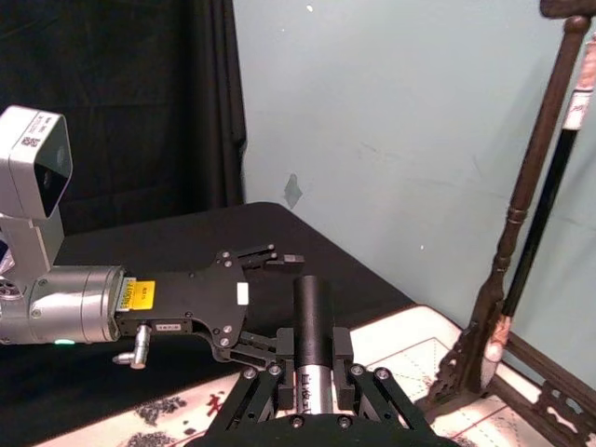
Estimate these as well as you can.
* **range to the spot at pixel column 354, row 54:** 519 mm.
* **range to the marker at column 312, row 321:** 162 mm.
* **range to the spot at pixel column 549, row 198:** 224 mm.
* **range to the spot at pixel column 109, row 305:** 257 mm.
